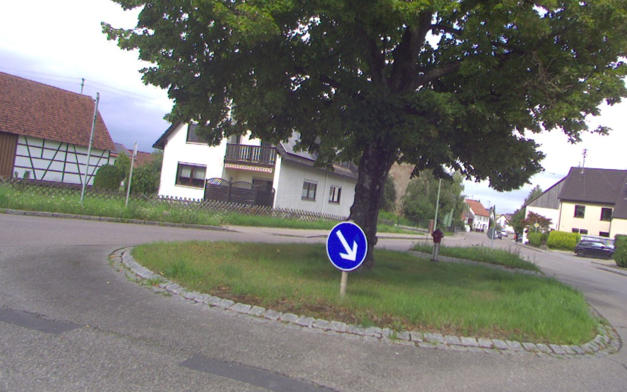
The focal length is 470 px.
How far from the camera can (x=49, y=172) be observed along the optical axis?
41.4 meters

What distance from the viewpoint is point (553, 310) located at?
681cm

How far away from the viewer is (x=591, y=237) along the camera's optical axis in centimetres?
3942

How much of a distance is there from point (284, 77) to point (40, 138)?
126ft

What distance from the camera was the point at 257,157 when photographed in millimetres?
29701

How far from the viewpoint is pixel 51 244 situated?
29.0ft

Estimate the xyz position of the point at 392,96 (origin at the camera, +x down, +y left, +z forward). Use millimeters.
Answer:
(-1670, -1398, 8098)

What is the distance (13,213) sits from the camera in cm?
1328

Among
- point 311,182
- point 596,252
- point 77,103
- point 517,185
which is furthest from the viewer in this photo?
point 77,103

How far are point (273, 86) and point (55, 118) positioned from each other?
40532 mm

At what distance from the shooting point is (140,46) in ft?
23.0

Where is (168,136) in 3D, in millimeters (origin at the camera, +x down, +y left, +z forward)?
(-3927, 9870, 33321)

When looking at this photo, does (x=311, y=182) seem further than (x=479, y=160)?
Yes

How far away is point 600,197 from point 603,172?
13.7 feet

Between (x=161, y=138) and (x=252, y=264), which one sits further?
(x=161, y=138)

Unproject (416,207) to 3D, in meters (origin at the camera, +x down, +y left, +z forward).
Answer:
(1.05, -10.22, 45.38)

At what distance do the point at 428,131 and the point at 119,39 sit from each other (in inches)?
186

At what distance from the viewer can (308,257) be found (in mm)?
10621

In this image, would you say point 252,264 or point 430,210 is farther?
point 430,210

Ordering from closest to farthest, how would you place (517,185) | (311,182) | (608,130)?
(608,130), (517,185), (311,182)

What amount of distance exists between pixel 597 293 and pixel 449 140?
22.4 feet

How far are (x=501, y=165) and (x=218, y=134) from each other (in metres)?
5.85

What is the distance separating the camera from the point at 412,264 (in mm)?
11452
